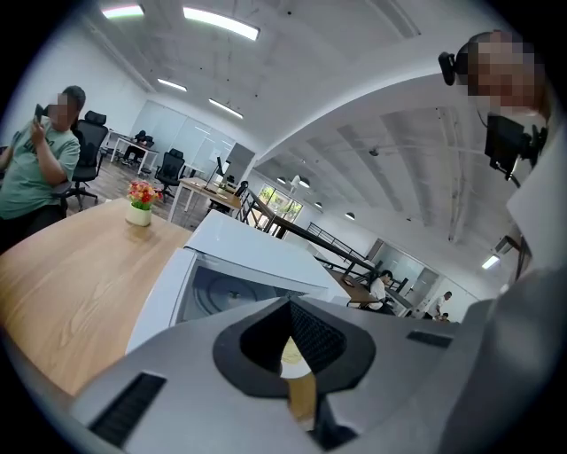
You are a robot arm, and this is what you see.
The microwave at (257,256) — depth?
about 293 millimeters

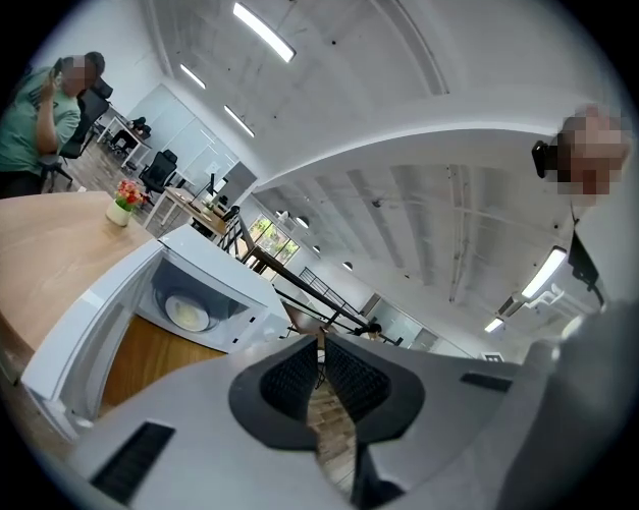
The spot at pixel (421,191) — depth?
about 2340 millimeters

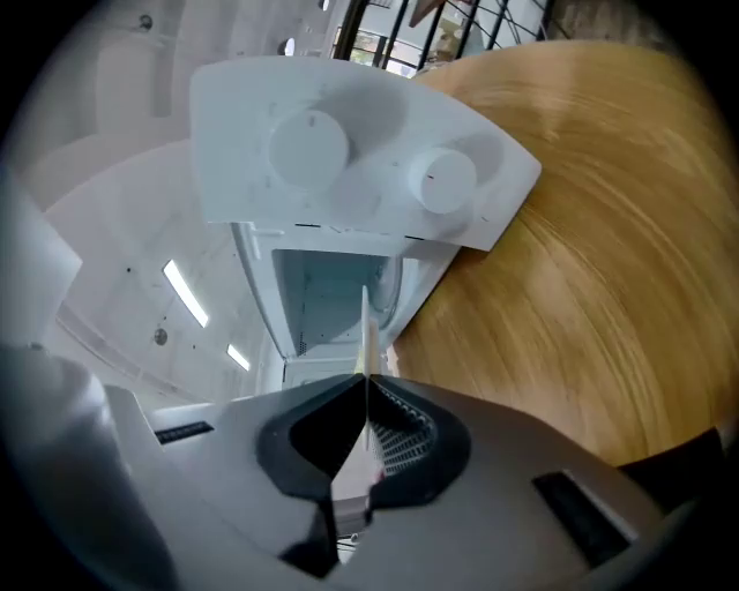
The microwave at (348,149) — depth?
about 74 millimeters

